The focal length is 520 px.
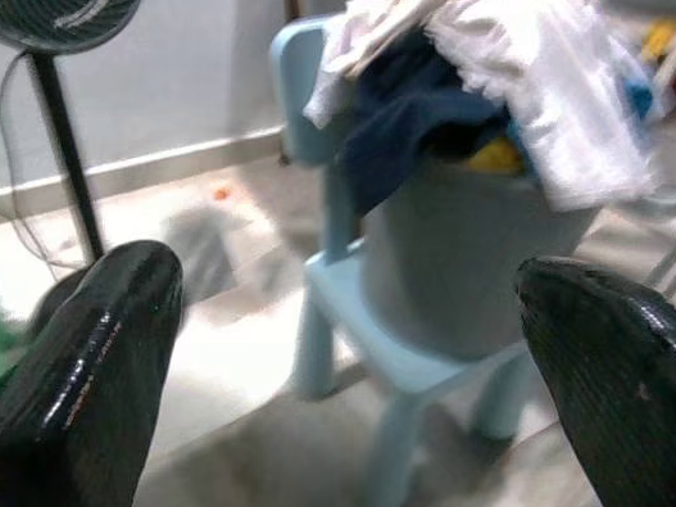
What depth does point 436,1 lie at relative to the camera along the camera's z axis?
485 millimetres

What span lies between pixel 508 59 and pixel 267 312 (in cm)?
82.8

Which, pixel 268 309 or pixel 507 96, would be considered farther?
pixel 268 309

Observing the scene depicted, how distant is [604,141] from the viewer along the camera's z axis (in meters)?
0.457

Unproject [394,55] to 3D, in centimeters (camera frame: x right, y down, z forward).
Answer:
(5.5, -19.5, 50.8)

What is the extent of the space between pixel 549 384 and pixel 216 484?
884 millimetres

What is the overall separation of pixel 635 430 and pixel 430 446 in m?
0.945

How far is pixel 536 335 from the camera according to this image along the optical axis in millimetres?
97

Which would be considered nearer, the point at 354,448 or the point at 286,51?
the point at 286,51

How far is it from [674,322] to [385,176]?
1.362 ft

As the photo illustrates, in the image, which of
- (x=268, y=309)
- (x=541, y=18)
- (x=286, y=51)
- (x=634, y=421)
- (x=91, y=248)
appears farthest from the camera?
(x=268, y=309)

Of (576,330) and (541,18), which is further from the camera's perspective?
(541,18)

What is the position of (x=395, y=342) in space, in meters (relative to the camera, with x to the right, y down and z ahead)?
(0.076, 0.118, 0.695)

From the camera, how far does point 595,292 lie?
0.081 meters

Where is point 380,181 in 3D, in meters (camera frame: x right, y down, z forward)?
(0.039, -0.067, 0.483)

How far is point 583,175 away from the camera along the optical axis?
45.0cm

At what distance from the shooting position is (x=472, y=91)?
1.552 feet

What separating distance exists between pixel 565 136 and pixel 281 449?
70.7 centimetres

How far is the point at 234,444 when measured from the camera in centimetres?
91.2

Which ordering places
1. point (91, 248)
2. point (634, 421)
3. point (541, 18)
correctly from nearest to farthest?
point (634, 421), point (541, 18), point (91, 248)

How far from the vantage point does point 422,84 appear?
0.490 meters

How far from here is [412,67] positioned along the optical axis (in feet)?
1.646
